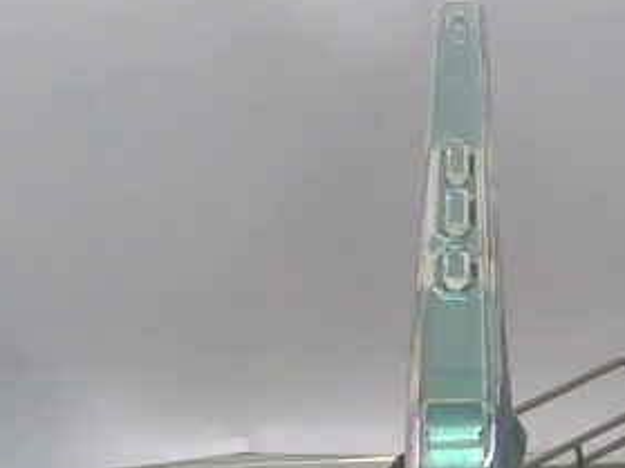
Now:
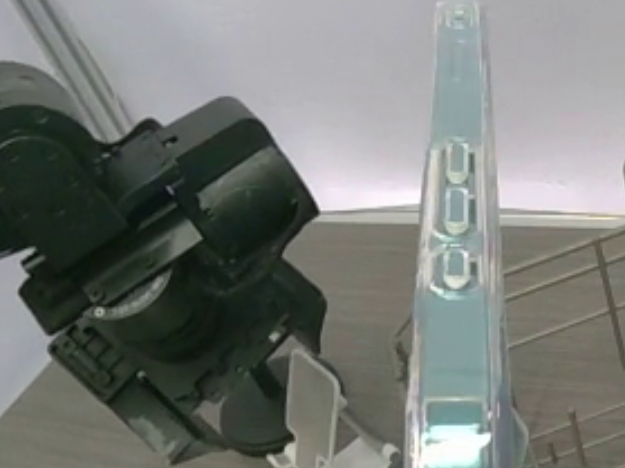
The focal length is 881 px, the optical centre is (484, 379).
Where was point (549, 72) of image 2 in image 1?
[368, 331]
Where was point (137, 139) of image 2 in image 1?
moved
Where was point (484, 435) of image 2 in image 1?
moved
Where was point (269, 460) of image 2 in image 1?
out of view
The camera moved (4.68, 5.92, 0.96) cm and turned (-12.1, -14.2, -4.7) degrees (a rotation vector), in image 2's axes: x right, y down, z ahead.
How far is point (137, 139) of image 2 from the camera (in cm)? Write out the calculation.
Match in image 1: it moved, so can't triangulate
Estimated depth ~ 40.1 cm
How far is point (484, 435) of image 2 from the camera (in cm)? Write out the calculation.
Match in image 1: it moved, so can't triangulate
Estimated depth ~ 9.2 cm
